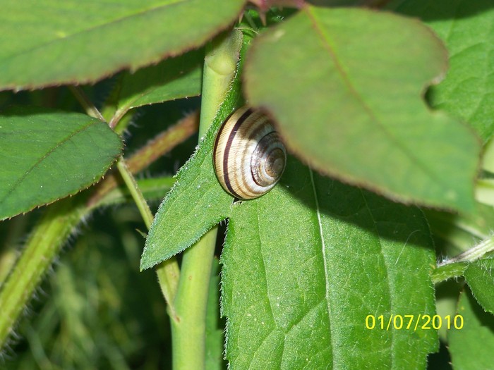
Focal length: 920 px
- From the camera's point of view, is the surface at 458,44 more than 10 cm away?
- yes
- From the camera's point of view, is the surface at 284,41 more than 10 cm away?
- yes
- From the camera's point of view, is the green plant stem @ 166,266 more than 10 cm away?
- yes
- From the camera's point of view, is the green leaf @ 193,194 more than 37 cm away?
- no
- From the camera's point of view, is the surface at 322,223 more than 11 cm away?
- yes
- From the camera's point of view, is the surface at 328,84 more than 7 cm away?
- yes
